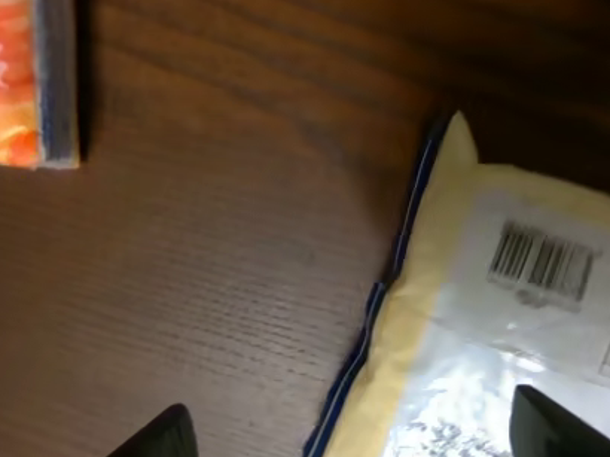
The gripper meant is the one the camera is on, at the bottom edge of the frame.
Prompt: How far left/right must the TCP travel to sit in line with the barcode? Reply in plain English.
Response: Seen from the wrist camera, the barcode is offset from the fingertips by 5.6 centimetres to the right.

Prompt: In the camera on the hand, the barcode is how much up or down from the gripper center line? Reply in plain English.
Response: The vertical component of the barcode's offset from the gripper axis, in the wrist image, is 1.6 centimetres up.

Prompt: Quick check: fingertips to the barcode, along the approach axis, how far? Reply in plain English.
Response: The gripper's remaining advance to be level with the barcode is 5.2 centimetres.

